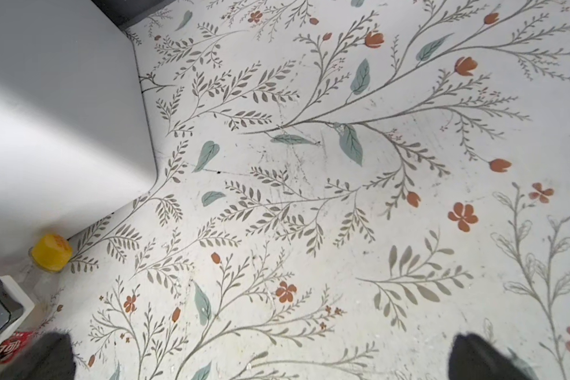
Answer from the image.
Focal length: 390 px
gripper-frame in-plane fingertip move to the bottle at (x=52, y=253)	left 17.9 cm, then down 15.3 cm
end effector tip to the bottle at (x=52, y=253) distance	30.8 cm
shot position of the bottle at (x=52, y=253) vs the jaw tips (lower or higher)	higher
